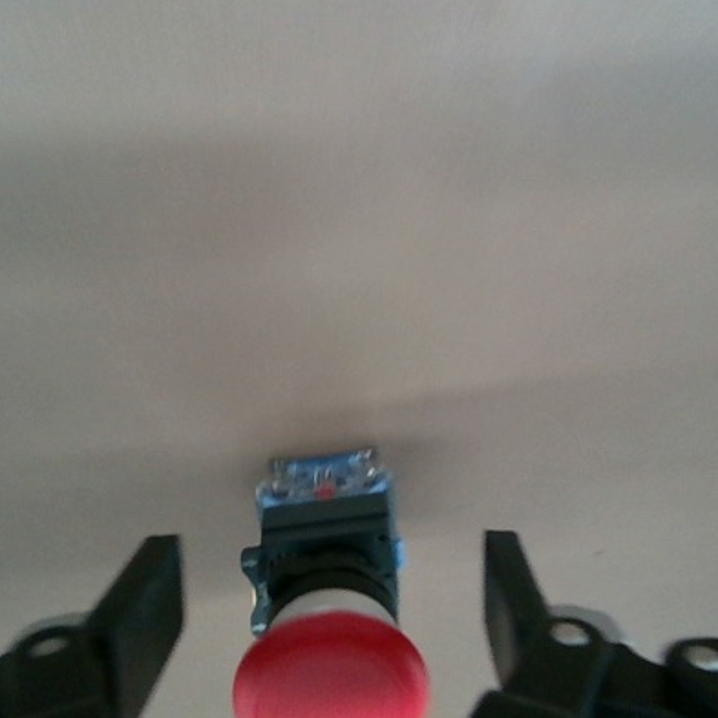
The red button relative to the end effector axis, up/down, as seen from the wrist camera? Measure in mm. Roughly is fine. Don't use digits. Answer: thirteen millimetres down
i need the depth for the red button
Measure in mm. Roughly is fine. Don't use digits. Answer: one hundred forty-one millimetres
